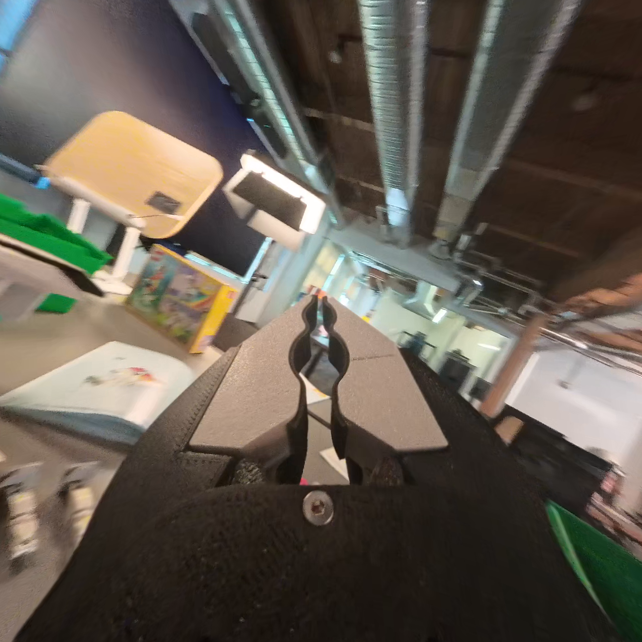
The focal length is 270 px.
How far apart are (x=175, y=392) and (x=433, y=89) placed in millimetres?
3570

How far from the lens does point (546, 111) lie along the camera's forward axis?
7.696 ft

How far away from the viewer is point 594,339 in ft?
15.50

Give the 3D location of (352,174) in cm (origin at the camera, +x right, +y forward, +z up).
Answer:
(51.5, 434.4, 235.9)

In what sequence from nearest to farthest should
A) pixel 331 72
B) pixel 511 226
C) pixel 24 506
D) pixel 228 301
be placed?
pixel 24 506 < pixel 228 301 < pixel 331 72 < pixel 511 226

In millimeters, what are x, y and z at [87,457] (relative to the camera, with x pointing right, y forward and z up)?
(-177, 205, -104)

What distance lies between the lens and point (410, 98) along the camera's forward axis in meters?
2.11

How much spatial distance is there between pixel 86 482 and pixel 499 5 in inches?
98.38

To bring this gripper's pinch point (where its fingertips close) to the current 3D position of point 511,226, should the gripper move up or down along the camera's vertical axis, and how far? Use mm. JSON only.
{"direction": "up", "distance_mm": 1257}

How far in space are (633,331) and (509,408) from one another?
3.94m

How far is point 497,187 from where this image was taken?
11.245ft

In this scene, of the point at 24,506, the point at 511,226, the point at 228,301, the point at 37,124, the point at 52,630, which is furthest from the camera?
the point at 511,226

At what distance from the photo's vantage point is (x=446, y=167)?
10.970 feet

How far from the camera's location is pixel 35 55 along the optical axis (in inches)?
39.28

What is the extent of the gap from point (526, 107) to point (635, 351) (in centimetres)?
473.5

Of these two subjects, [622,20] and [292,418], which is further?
[622,20]

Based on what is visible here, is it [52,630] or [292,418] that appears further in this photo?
[292,418]

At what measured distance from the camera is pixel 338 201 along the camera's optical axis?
4.91m

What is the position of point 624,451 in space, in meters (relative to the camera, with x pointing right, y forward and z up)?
(5.477, 4.862, -2.357)

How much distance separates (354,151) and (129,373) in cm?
433.2

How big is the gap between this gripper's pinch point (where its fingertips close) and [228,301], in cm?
41.0

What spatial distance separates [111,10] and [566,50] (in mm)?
2812

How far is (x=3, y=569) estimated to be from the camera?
0.13 m

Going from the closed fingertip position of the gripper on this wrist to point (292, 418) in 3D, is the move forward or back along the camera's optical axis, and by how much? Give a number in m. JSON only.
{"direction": "back", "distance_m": 0.082}

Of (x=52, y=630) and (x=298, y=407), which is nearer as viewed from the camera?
(x=52, y=630)

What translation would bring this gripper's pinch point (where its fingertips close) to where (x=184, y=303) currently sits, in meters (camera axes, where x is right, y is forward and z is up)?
(-0.255, 0.350, 0.019)

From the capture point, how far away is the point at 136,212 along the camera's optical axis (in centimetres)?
57.9
